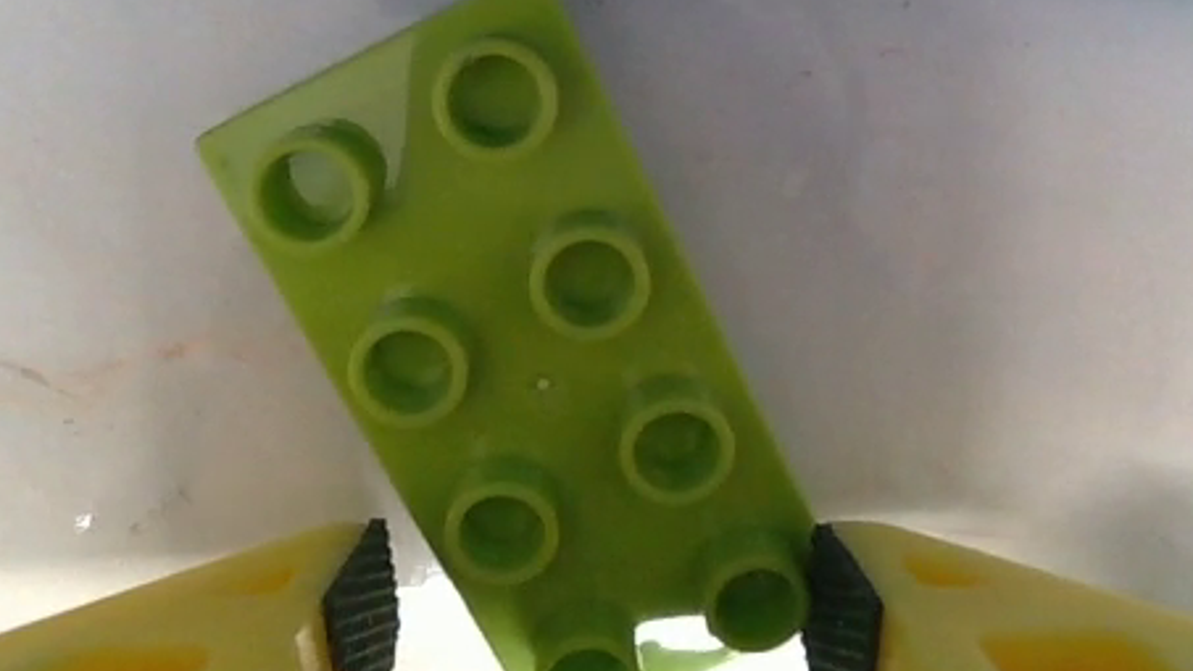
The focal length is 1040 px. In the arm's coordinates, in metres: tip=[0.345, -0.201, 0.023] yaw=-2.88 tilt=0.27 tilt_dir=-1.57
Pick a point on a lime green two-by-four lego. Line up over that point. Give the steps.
Lime green two-by-four lego: at (528, 348)
Where the gripper would land: (597, 573)
Gap right in the image ≈ -0.005 m
Gap up in the image ≈ 0.022 m
Image right, in the arm's axes = (cos(yaw), sin(yaw)) = (cos(-2.88), sin(-2.88)) = (-0.966, -0.259)
Image up, in the arm's axes = (-sin(yaw), cos(yaw)) = (0.259, -0.966)
Move = gap right × image right + gap up × image up = -0.005 × (-0.966, -0.259) + 0.022 × (0.259, -0.966) = (0.011, -0.020) m
Target = tip + move = (0.345, -0.201) + (0.011, -0.020) = (0.356, -0.221) m
Length of the move = √(0.011² + (-0.020)²) = 0.023 m
Lined up before the move (within 0.02 m)? 0.023 ≥ 0.02, so no
